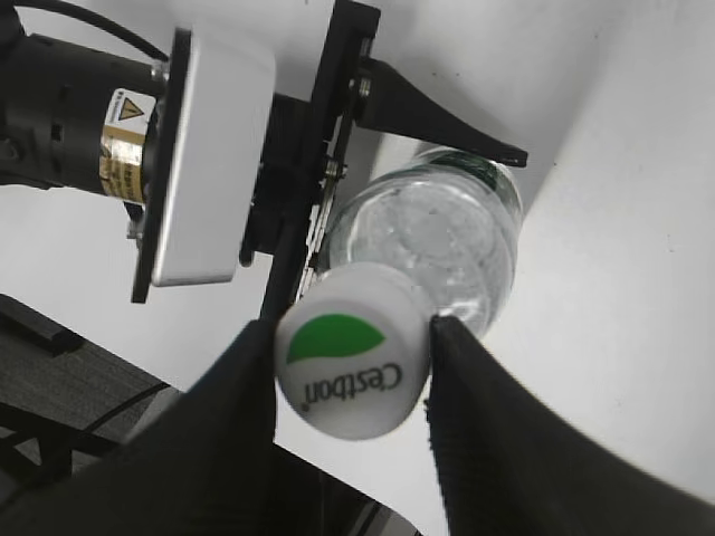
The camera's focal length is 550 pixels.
How about the white cap at [352, 362], does it exceed 5 cm across? Reply YES or NO.
NO
How far off is the white cap at [352, 362] from whoever took this picture? [cm]
10.6
